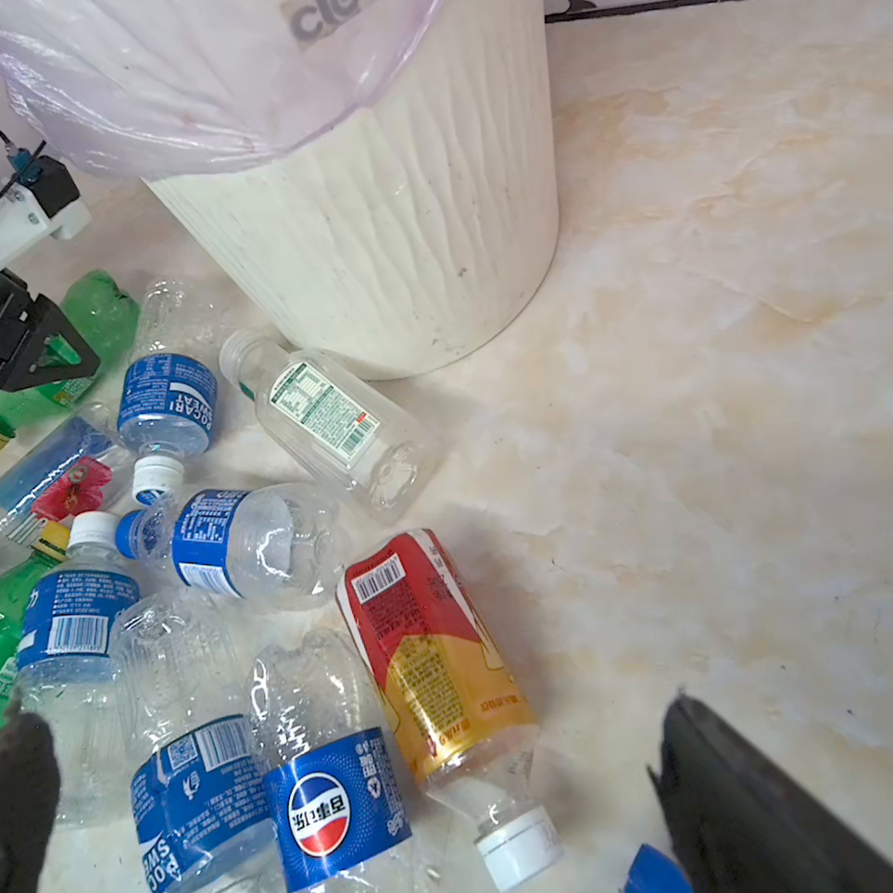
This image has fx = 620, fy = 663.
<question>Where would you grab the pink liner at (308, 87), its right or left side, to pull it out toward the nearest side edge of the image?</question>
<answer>left</answer>
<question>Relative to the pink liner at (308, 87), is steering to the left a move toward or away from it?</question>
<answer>toward</answer>
